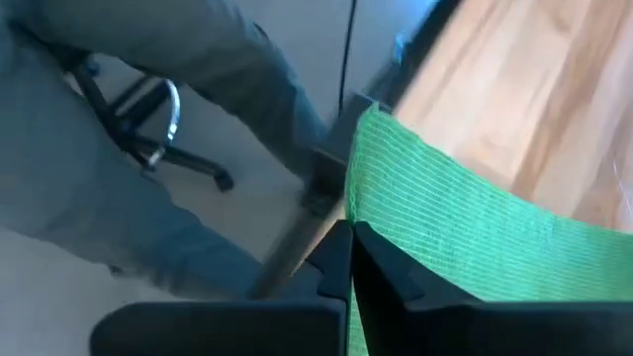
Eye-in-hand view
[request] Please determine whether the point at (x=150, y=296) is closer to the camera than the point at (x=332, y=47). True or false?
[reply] true
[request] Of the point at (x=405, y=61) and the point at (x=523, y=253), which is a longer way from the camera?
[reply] Looks like the point at (x=405, y=61).
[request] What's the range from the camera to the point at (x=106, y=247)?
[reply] 430 mm.
